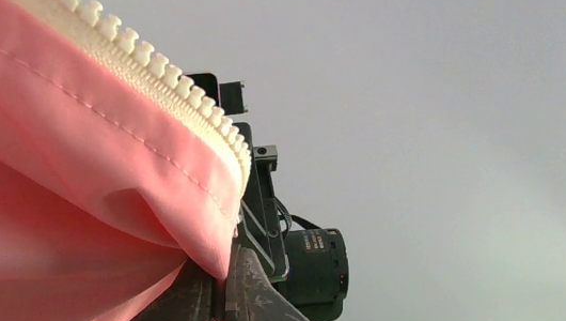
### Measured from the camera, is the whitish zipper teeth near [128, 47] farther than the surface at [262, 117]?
no

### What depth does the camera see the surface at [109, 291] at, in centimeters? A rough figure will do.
12 centimeters

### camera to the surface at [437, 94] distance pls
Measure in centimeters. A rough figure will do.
70 centimeters

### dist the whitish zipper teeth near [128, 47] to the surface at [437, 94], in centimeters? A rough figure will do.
65 centimeters

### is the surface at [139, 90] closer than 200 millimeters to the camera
yes

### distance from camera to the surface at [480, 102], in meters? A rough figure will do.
0.71 meters

